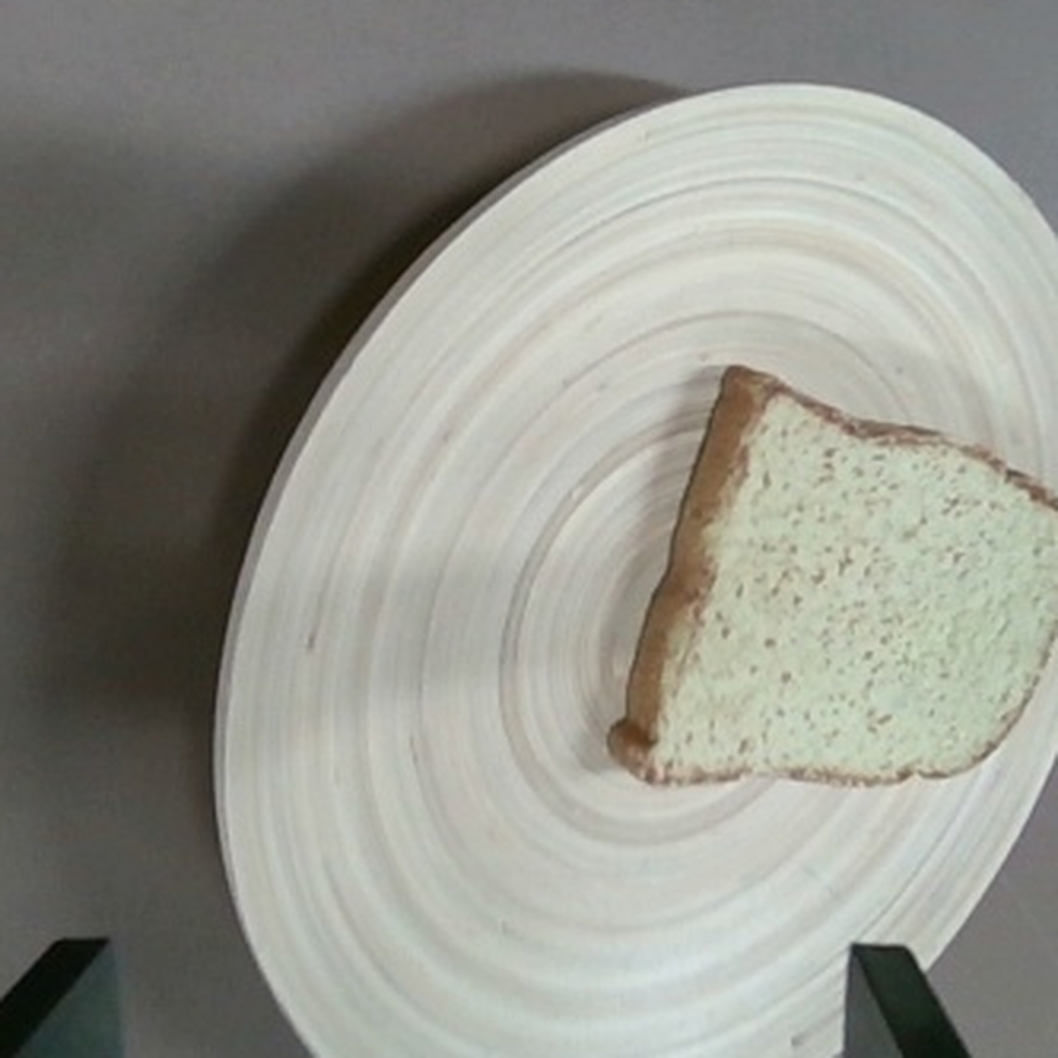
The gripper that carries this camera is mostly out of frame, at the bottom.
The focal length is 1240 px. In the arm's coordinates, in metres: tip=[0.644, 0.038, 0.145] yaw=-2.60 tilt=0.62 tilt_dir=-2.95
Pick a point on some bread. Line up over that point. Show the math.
Bread: pixel (856, 608)
Where the gripper would land: (146, 664)
Error right in the image ≈ 0.197 m
Error up in the image ≈ -0.016 m, after correcting for the viewing angle (in raw pixels, the point is above the landing spot)
Image right, in the arm's axes = (cos(yaw), sin(yaw)) = (cos(-2.60), sin(-2.60)) = (-0.857, -0.516)
Image up, in the arm's axes = (-sin(yaw), cos(yaw)) = (0.516, -0.857)
Move = error right × image right + error up × image up = 0.197 × (-0.857, -0.516) + (-0.016) × (0.516, -0.857) = (-0.177, -0.088) m
Target = tip + move = (0.644, 0.038) + (-0.177, -0.088) = (0.467, -0.050) m
Length of the move = √((-0.177)² + (-0.088)²) = 0.198 m
Lined up already (within 0.02 m)? 0.198 ≥ 0.02, so no
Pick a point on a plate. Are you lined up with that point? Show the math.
Plate: pixel (544, 957)
Where the gripper would land: (146, 664)
Error right in the image ≈ 0.096 m
Error up in the image ≈ -0.107 m
Image right, in the arm's axes = (cos(yaw), sin(yaw)) = (cos(-2.60), sin(-2.60)) = (-0.857, -0.516)
Image up, in the arm's axes = (-sin(yaw), cos(yaw)) = (0.516, -0.857)
Move = error right × image right + error up × image up = 0.096 × (-0.857, -0.516) + (-0.107) × (0.516, -0.857) = (-0.137, 0.042) m
Target = tip + move = (0.644, 0.038) + (-0.137, 0.042) = (0.507, 0.080) m
Length of the move = √((-0.137)² + 0.042²) = 0.143 m
Lined up (within 0.02 m)? 0.143 ≥ 0.02, so no
